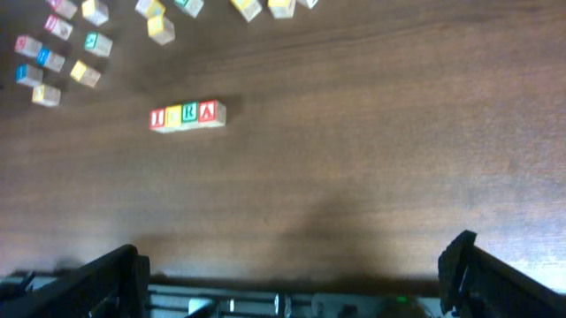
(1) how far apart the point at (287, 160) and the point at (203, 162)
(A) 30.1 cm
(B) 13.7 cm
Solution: B
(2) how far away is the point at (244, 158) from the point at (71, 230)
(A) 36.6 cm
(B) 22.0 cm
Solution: A
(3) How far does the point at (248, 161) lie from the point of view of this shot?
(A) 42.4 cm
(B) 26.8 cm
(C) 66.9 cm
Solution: A
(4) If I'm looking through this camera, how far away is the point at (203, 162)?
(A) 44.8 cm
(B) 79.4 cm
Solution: A
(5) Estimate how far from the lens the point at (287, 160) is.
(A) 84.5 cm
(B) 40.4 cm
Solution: B
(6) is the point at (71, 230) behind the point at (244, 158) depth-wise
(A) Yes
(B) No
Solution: A
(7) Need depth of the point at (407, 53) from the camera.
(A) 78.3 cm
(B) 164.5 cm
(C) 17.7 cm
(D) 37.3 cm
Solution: D
